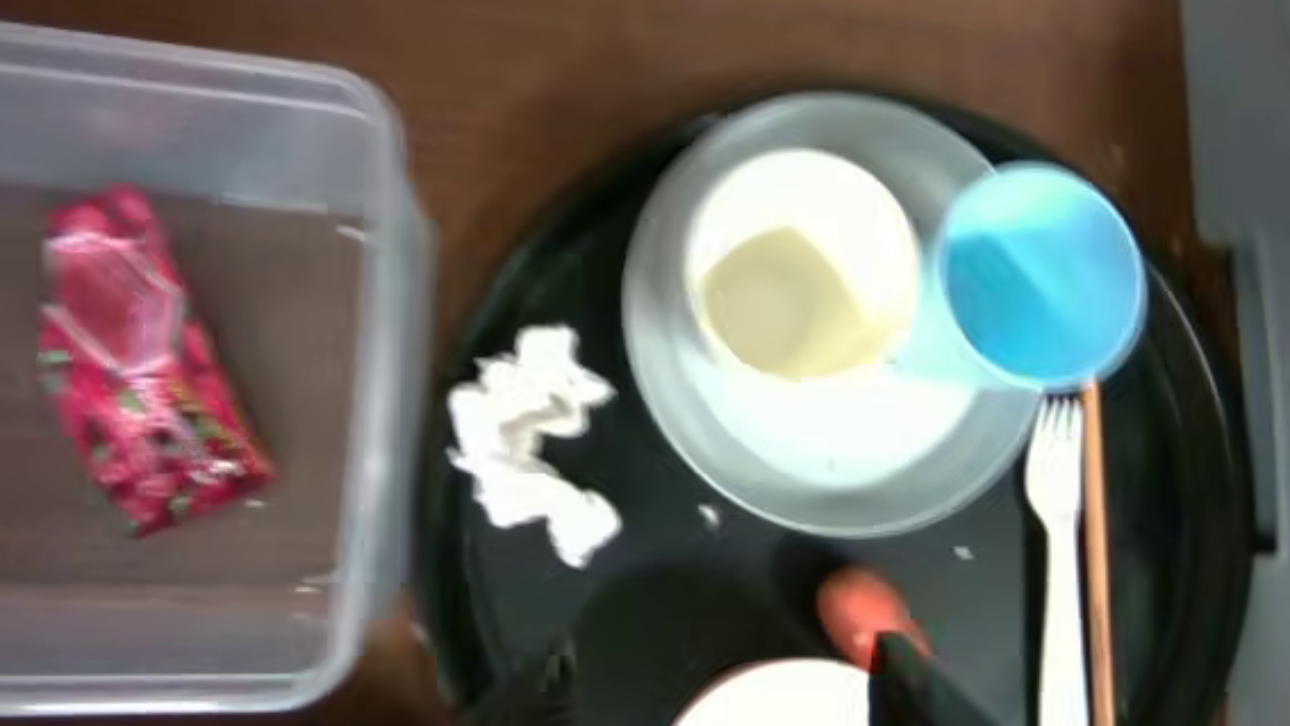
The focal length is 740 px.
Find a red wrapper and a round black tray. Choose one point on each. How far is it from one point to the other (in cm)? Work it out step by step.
Red wrapper: at (144, 360), depth ~ 28.0 cm
Round black tray: at (1172, 572), depth ~ 34.5 cm
Difference in the image plane ~ 44.3 cm
Depth difference = 34.5 - 28.0 = 6.5 cm
Distance = sqrt(difference in the image plane**2 + depth difference**2) = sqrt(44.3**2 + 6.5**2) = 44.8 cm
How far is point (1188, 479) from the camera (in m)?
0.348
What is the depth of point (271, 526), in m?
0.295
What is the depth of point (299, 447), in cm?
29.9
